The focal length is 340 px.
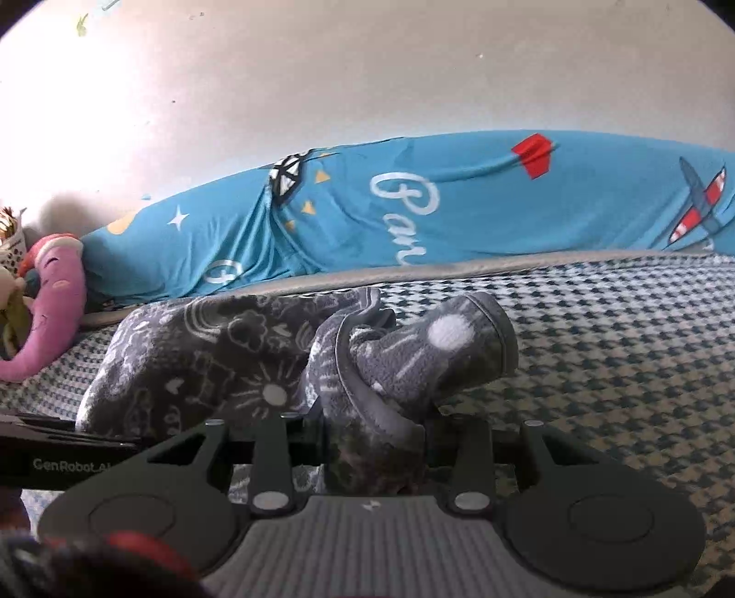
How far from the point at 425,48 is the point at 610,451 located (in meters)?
0.526

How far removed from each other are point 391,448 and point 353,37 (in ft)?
1.762

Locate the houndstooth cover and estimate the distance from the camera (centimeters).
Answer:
(620, 368), 23.2 centimeters

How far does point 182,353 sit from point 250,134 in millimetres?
472

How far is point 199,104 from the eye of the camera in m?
0.455

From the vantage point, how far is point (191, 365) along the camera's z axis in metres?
0.148

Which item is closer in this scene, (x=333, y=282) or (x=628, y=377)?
(x=628, y=377)

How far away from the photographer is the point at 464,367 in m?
0.101

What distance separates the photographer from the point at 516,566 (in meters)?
0.039

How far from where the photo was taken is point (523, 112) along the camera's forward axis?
40.0 centimetres

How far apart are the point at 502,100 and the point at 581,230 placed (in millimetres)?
219

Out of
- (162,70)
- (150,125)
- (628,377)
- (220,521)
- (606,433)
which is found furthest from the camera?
(150,125)

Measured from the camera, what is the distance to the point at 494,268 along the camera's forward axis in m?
0.396

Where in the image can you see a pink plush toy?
(51, 304)

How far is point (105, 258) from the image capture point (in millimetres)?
529

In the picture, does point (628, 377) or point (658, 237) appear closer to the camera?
point (628, 377)

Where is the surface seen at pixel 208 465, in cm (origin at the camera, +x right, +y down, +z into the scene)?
(-3.6, 3.2, 6.4)

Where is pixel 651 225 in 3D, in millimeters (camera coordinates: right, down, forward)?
(395, -132, 350)

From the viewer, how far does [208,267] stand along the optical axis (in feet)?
1.598
